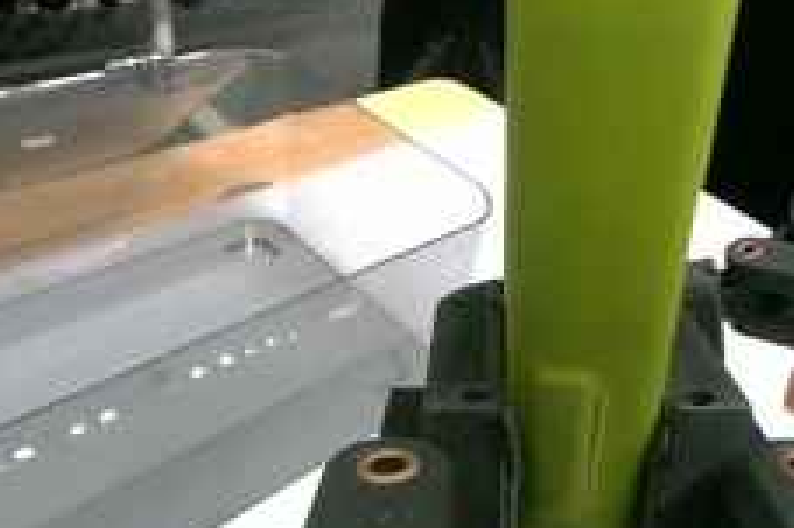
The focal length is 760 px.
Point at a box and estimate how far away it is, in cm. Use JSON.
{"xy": [99, 274], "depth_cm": 37.3}
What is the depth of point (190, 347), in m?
0.217
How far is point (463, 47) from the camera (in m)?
1.349
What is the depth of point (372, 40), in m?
2.160
